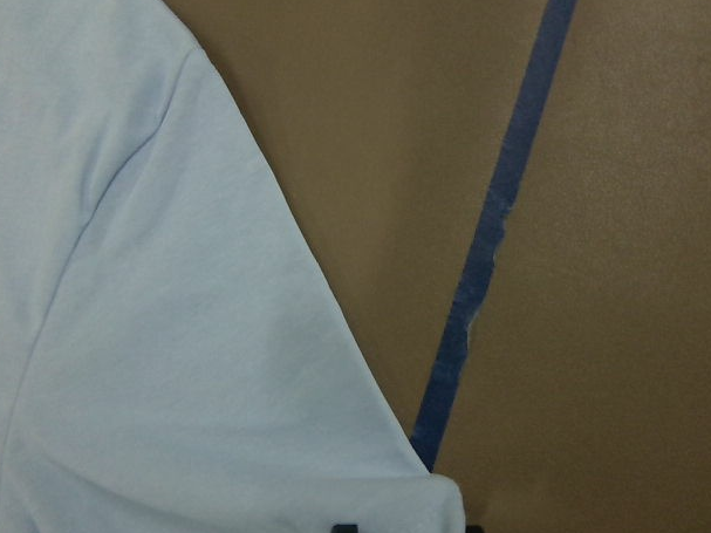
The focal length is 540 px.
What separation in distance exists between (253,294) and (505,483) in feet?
0.36

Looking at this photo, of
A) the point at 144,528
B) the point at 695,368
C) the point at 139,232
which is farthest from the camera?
the point at 139,232

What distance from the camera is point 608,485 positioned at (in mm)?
167

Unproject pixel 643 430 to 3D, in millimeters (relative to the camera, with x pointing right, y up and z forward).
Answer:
(90, -51, 168)

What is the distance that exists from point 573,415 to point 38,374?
0.659 ft

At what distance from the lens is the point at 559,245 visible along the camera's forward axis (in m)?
0.18

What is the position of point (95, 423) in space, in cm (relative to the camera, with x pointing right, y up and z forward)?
(-10.0, -6.1, 21.0)

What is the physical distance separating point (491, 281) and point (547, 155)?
0.161ft

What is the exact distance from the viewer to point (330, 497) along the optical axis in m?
0.18

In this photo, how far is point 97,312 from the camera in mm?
218

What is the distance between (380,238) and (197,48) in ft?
0.38

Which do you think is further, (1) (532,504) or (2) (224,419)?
(2) (224,419)

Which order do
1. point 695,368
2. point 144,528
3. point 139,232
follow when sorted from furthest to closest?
point 139,232 → point 144,528 → point 695,368

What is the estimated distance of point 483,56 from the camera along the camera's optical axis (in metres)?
0.20

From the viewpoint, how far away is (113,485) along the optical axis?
0.20 meters

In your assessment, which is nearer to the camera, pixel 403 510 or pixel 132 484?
pixel 403 510

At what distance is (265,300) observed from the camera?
0.669 ft

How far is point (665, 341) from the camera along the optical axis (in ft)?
0.56

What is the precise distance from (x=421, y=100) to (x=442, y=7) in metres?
0.04

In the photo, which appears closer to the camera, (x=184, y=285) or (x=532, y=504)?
(x=532, y=504)

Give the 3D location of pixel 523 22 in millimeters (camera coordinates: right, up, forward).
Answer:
(63, 91, 201)

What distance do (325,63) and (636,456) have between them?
0.586ft

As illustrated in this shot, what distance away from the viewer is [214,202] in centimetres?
21.6
